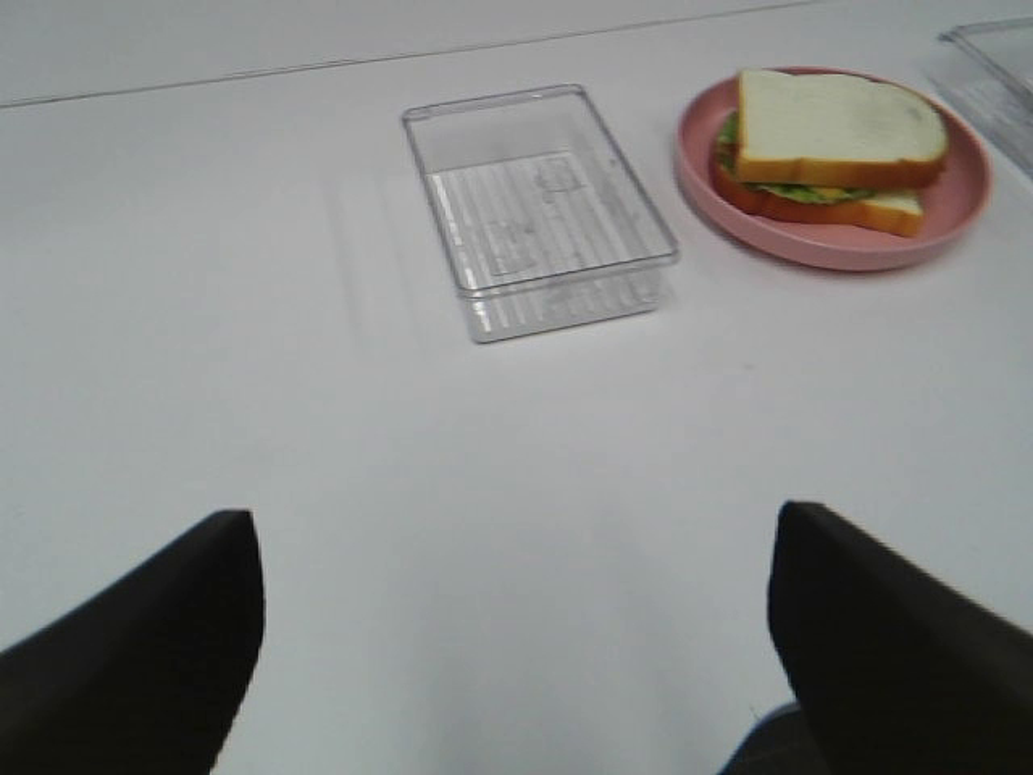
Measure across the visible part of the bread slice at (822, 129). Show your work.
Physical size ≈ 13.3 cm
Edge pixels: (739, 125), (945, 135)
Apparent size = √((945 - 739)² + (135 - 125)²) = 206 px
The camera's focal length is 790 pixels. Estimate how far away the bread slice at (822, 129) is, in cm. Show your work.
Depth = focal length · physical size / apparent size = 790 · 13.3 / 206 = 51.0 cm
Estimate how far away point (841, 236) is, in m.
0.532
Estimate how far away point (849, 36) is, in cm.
71.4
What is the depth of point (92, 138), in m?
0.613
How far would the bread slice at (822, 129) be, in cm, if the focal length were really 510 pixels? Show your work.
Depth = focal length · physical size / apparent size = 510 · 13.3 / 206 = 32.9 cm
